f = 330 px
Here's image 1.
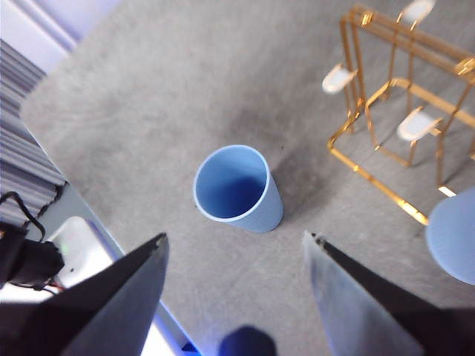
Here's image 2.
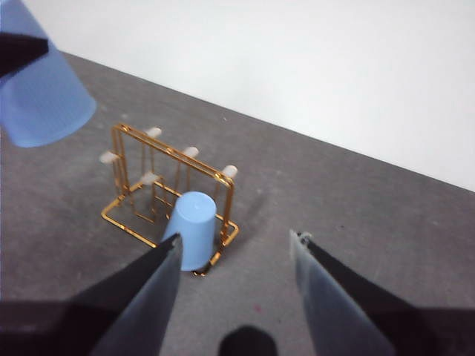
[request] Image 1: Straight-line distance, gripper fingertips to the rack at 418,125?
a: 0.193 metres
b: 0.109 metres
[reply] a
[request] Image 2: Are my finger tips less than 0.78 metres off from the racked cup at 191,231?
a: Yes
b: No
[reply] a
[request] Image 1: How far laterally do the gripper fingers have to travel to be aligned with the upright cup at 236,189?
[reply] Left: 0.008 metres.
